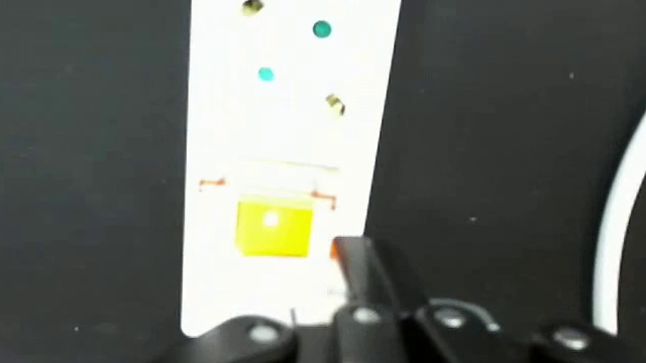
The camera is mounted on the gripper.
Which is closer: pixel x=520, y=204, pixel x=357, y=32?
pixel x=357, y=32

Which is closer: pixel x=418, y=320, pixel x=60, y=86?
pixel x=418, y=320

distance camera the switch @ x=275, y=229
20.4 centimetres

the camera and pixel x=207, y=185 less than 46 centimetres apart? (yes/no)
yes

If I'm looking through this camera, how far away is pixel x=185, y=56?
22.3 centimetres

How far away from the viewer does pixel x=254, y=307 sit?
21.3 centimetres

